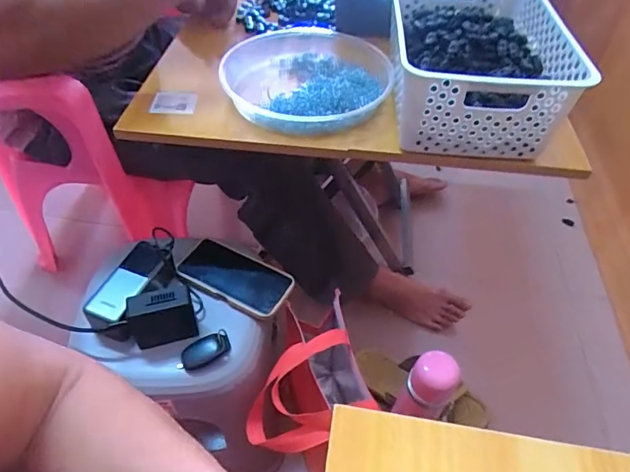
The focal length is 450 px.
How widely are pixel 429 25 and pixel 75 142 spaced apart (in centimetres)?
54.9

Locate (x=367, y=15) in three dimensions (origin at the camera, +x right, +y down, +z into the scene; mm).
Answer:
(81, -343, 703)

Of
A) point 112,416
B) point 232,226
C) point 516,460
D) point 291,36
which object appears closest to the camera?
point 112,416

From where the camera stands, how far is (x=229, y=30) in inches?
28.12

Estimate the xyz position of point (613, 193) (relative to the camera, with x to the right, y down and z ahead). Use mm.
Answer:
(693, -99, 1049)

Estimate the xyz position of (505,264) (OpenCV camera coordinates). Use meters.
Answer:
(0.478, 0.071, 1.134)

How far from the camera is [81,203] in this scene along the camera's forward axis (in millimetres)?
1074

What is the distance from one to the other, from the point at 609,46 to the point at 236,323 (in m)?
1.181

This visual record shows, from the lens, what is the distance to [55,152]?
749 mm

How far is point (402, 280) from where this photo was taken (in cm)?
90.7

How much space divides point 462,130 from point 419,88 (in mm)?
74

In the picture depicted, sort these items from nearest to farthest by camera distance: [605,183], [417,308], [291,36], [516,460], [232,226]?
[516,460]
[291,36]
[232,226]
[417,308]
[605,183]

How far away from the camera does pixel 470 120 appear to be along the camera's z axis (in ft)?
1.608

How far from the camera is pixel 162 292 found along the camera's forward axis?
0.563 m

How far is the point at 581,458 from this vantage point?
1.073ft

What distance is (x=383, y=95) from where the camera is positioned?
1.879 feet

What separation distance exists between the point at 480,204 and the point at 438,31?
67.5 centimetres

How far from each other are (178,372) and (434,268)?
0.755 meters

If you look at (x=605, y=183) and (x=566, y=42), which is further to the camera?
(x=605, y=183)

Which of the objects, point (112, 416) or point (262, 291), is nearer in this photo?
point (112, 416)

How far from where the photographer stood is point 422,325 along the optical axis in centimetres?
95.0

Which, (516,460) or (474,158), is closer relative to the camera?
(516,460)

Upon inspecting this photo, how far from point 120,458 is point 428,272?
0.974m
